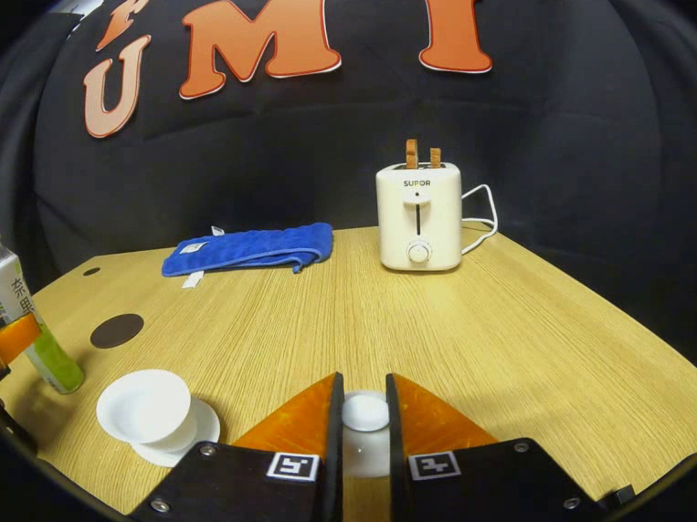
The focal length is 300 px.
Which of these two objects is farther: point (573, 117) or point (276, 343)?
point (573, 117)

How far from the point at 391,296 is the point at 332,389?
0.245 meters

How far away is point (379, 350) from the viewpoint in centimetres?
25.9

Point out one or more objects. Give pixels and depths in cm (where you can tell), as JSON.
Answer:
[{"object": "dark round coaster", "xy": [118, 330], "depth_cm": 30.0}, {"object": "small white lid", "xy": [365, 413], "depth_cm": 11.7}, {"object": "cream toaster", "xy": [418, 215], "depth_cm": 38.3}, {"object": "bottle", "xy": [13, 292]}, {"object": "teacup", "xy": [143, 404], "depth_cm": 13.3}, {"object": "white saucer", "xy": [189, 443]}]

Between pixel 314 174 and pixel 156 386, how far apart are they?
1.791 feet

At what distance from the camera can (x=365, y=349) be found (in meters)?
0.263

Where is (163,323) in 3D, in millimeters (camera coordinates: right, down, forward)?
(-247, 97, 329)

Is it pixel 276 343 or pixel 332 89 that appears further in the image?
pixel 332 89

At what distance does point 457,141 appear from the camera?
0.543 m

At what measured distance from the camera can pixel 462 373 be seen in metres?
0.211

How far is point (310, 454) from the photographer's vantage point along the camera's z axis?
0.079m

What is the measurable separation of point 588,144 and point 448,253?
0.428m

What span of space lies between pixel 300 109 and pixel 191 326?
49.7cm

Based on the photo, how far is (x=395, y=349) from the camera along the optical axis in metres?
0.259

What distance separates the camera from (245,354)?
0.268 metres

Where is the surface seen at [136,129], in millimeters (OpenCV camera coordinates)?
(-532, -361, 512)

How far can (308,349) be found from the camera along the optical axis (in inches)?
10.77

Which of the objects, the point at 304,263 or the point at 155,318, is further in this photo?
the point at 304,263
